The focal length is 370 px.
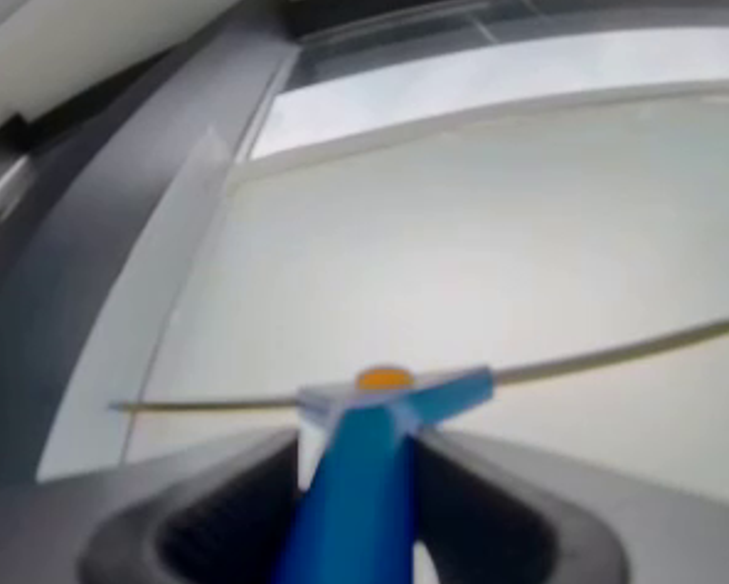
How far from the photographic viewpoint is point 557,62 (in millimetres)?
438

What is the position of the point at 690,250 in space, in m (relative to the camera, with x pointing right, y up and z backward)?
(0.198, 0.020, -0.182)

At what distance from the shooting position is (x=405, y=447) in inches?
4.25

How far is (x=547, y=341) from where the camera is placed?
0.18 m

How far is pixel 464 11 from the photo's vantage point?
592 mm

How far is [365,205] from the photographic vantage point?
0.916 feet

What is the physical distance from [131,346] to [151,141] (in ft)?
0.52

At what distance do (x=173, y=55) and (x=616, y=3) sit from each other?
83.5 cm

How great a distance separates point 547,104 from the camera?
293 millimetres

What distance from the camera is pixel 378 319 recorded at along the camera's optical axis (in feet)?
0.71

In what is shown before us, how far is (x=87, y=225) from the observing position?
0.19 metres

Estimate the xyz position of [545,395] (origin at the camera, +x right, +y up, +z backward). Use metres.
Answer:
(0.086, -0.050, -0.167)

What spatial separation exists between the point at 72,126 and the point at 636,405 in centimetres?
129.1

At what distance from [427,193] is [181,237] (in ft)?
0.67

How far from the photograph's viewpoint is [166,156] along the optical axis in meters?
0.27

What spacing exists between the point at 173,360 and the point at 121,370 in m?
0.04

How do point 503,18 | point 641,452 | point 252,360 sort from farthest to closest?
point 503,18 > point 252,360 > point 641,452

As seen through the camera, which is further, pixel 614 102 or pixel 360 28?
pixel 360 28

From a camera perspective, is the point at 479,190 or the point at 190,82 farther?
the point at 190,82

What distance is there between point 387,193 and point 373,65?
1.484 ft

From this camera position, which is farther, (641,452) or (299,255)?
(299,255)

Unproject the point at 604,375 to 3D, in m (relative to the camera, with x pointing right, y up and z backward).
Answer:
(0.116, -0.043, -0.163)

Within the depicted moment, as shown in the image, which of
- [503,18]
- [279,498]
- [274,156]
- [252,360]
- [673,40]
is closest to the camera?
[279,498]
